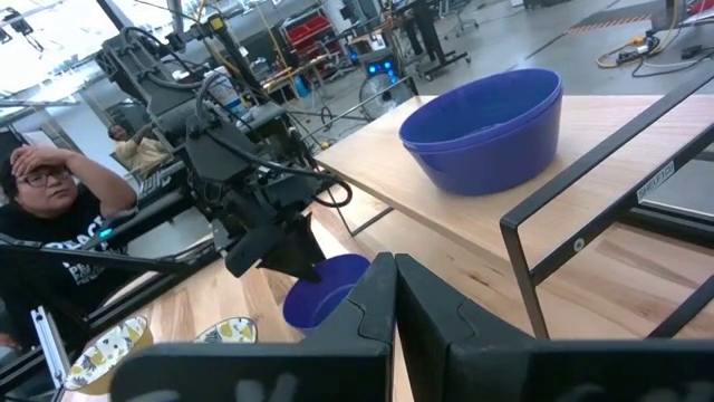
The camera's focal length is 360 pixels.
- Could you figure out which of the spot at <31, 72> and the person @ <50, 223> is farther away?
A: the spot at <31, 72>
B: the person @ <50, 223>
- A
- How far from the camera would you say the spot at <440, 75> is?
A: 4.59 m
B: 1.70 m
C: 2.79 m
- A
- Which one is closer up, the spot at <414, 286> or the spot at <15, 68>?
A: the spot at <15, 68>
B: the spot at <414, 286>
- B
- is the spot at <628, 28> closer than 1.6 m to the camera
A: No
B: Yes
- A
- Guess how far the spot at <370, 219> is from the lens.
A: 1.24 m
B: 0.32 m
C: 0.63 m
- C
